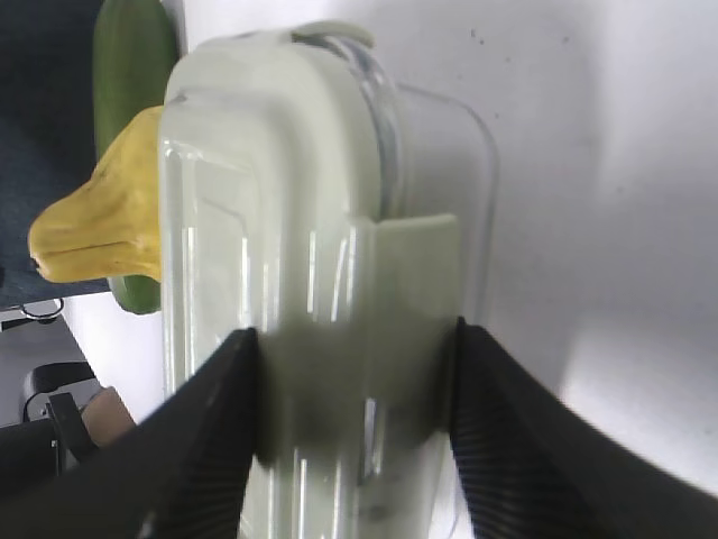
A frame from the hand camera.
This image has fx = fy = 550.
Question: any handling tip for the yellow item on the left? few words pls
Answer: grip gently, don't squash it

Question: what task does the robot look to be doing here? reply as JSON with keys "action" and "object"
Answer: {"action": "grasping", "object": "pale green container"}

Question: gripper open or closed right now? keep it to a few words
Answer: partly open, around an object

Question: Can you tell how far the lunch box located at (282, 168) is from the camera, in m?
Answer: 0.098

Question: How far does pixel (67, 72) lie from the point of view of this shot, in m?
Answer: 0.301

